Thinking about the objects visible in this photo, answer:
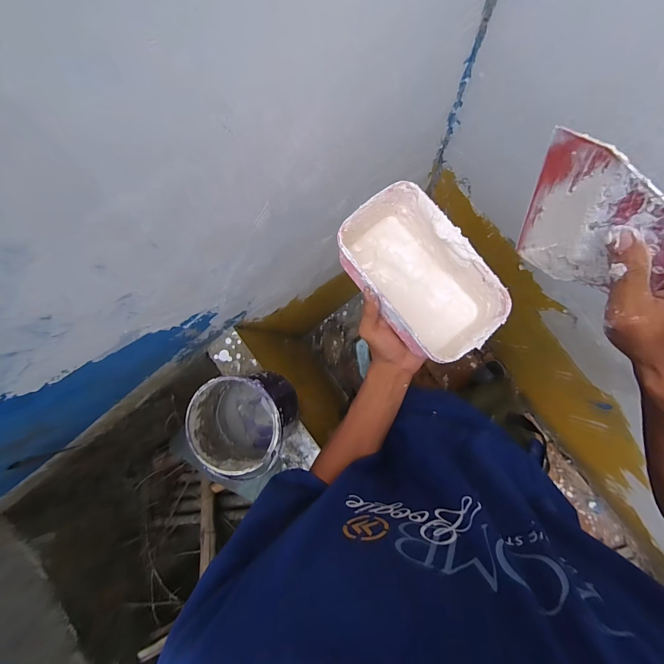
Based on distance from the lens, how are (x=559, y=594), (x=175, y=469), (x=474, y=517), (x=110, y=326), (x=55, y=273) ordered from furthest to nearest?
(x=175, y=469), (x=110, y=326), (x=55, y=273), (x=474, y=517), (x=559, y=594)

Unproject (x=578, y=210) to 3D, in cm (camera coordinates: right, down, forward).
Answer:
(17.3, -8.5, 23.0)

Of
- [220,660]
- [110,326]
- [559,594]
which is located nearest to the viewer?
[220,660]

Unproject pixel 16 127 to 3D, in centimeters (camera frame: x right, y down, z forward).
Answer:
(-22.2, -14.3, 23.0)

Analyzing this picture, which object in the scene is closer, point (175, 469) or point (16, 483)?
point (16, 483)

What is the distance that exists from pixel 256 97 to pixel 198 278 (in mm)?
271

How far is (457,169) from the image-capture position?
2.383ft

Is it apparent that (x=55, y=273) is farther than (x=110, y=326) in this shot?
No

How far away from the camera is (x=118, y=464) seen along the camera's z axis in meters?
1.17

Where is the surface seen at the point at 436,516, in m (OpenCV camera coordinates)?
(0.097, 0.171, 0.302)

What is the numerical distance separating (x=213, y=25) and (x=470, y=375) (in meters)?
1.38

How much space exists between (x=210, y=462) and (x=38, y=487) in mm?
647

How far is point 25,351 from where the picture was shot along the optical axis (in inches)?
16.20

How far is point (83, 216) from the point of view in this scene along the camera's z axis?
12.41 inches

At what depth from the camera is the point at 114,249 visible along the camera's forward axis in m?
0.36

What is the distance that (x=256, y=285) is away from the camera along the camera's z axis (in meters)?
0.70

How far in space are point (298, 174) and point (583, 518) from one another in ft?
6.04

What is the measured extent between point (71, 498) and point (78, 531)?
10.8cm

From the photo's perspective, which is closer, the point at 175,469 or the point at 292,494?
the point at 292,494

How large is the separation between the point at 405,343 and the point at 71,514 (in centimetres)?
123.7

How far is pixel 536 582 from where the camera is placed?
0.23 m

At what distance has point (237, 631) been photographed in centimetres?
20.4

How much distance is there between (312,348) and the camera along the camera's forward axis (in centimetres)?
150.8
